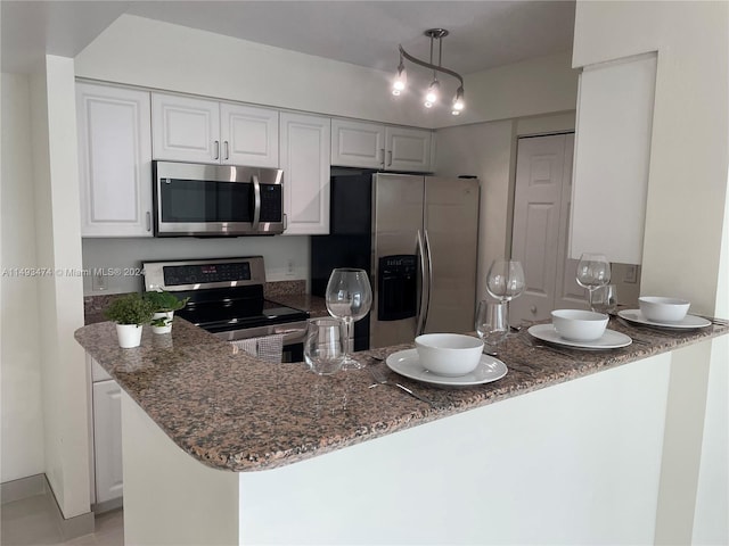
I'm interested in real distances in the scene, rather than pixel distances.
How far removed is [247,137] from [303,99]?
434 millimetres

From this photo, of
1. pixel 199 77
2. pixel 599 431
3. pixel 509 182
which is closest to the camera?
pixel 599 431

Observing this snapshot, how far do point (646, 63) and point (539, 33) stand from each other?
1.05m

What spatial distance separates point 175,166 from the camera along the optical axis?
2783mm

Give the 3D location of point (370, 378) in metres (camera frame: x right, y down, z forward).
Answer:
(0.01, 0.23, 1.14)

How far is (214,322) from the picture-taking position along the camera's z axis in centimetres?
275

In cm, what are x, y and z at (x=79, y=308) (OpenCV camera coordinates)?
(-125, 16, 233)

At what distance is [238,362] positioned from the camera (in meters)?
1.28

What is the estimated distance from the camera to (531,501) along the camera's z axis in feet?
4.80

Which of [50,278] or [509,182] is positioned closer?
[50,278]

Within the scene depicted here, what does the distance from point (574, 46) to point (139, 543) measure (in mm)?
2285

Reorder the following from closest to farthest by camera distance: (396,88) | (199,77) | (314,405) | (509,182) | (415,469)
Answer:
(314,405) < (415,469) < (396,88) < (199,77) < (509,182)

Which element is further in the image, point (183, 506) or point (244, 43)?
point (244, 43)

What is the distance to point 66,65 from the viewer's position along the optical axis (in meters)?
2.16

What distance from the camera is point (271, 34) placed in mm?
2891

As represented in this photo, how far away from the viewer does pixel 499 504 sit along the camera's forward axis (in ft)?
4.51

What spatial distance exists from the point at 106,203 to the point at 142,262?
0.50m

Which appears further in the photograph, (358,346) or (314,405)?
(358,346)

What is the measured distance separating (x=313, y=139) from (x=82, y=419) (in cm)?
200

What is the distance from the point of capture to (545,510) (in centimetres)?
151

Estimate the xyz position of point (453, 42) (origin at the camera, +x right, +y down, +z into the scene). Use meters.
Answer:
(0.51, -1.30, 3.01)

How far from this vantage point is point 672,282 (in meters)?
1.91

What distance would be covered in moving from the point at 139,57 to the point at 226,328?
4.65 ft
